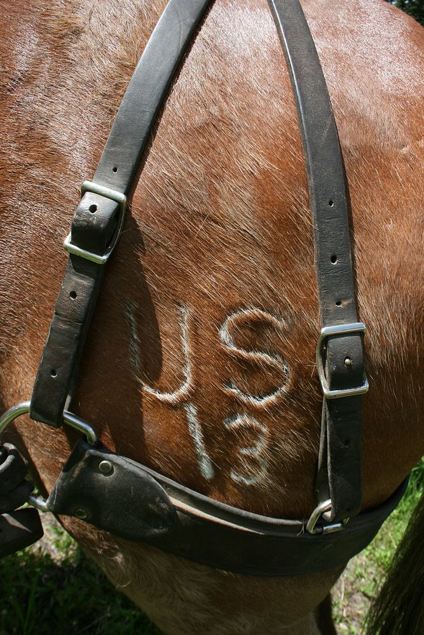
- the metal ring at (x=320, y=514) span across: 0.031 m
- 3D dist the metal buckle at (x=119, y=229) to the metal ring at (x=320, y=514): 0.265 m
- the metal buckle at (x=119, y=229) grasp width: 0.038 m
